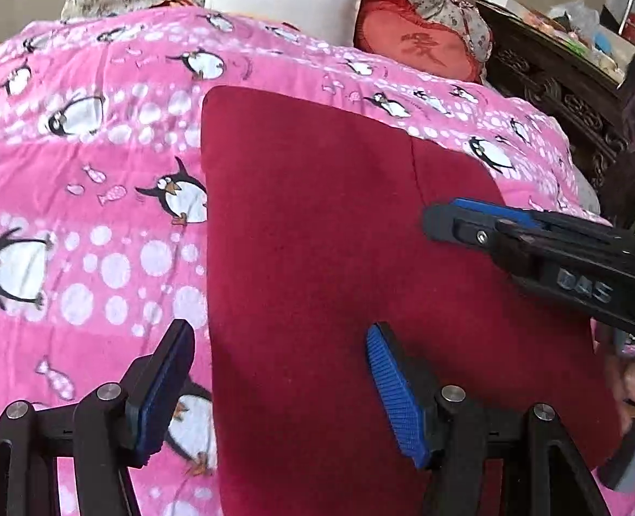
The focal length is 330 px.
From where this photo was taken, how far away is the pink penguin bedspread near (38, 218) (cm)?
Answer:
14.8 centimetres
depth from camera for the dark red garment near (337, 284)
In cm, please.
Answer:
13.4 centimetres
need distance the red heart cushion near (419, 45) to pixel (195, 167)
In cm, please.
Answer:
81.1 centimetres
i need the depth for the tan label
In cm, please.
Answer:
I can't spot any tan label.
